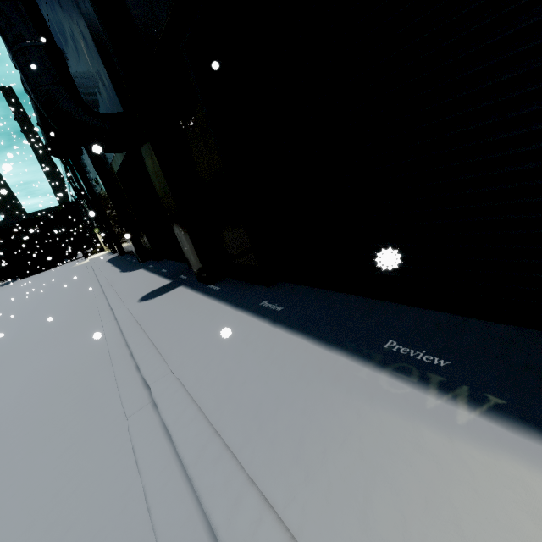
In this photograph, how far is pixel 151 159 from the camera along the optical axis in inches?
257

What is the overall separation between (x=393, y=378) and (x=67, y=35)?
45.2 feet

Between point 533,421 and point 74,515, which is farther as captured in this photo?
point 74,515

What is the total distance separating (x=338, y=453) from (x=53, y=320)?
473 inches

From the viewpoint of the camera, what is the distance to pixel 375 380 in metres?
2.63

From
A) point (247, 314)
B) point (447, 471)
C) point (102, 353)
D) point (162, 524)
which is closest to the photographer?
point (447, 471)

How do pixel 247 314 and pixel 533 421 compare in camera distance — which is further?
pixel 247 314

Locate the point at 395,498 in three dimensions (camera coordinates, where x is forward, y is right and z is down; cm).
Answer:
(172, 79, 145)

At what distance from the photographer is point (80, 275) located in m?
21.6

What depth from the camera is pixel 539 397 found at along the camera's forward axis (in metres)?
2.01

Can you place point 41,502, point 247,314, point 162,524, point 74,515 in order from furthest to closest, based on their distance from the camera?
point 247,314 > point 41,502 > point 74,515 > point 162,524

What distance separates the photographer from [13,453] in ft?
12.3

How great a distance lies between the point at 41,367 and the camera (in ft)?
20.7

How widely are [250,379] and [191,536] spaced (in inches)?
55.1

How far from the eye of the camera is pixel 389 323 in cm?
336

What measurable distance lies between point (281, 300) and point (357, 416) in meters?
2.77

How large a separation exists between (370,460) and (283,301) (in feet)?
10.1

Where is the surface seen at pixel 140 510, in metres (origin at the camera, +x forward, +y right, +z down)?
(2.44, -1.18, 2.16)

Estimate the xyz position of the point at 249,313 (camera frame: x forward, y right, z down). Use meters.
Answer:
(4.84, -0.39, 0.76)

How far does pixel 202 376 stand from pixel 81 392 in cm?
272

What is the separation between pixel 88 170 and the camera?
19.5m

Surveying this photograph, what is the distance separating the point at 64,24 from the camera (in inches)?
348

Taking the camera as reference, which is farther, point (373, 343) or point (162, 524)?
point (373, 343)
